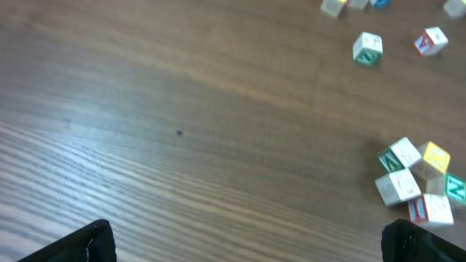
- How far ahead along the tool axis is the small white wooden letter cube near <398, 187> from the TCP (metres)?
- Still 0.180 metres.
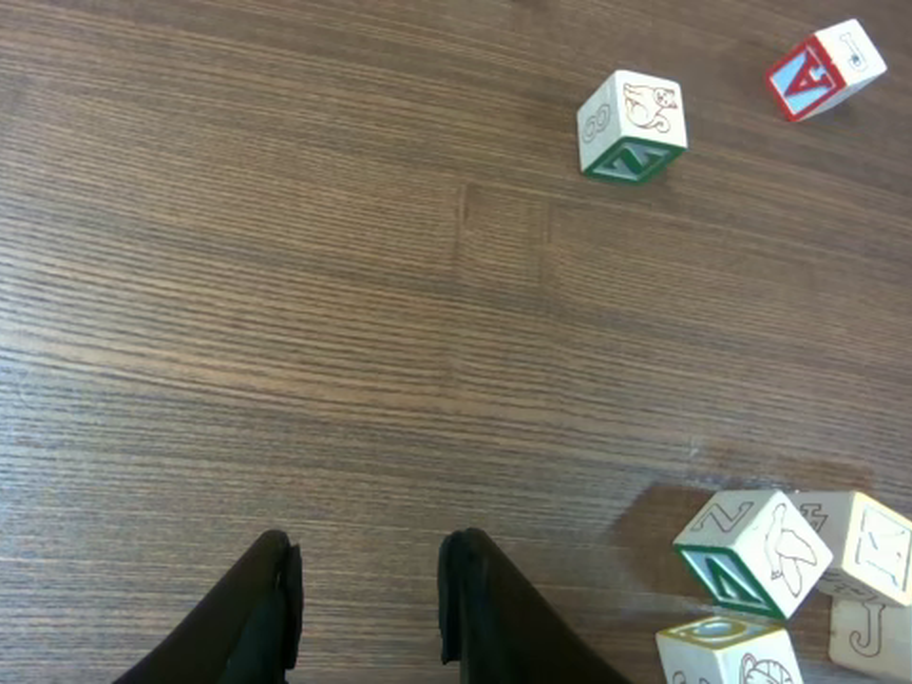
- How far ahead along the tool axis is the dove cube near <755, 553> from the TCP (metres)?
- Still 0.078 metres.
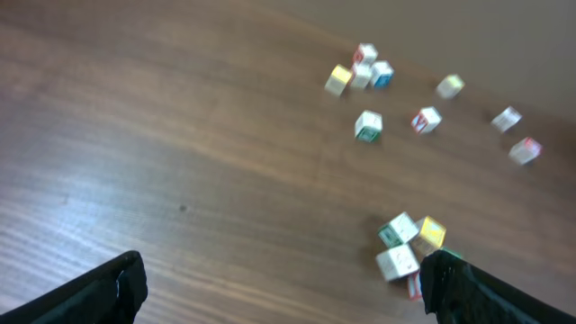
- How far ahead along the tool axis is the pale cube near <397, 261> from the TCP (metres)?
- Still 0.174 metres.
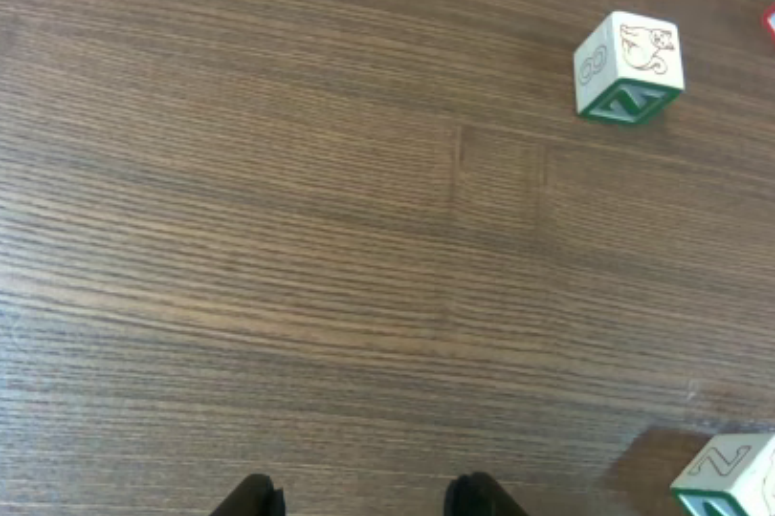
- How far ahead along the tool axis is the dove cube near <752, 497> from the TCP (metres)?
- Still 0.078 metres.
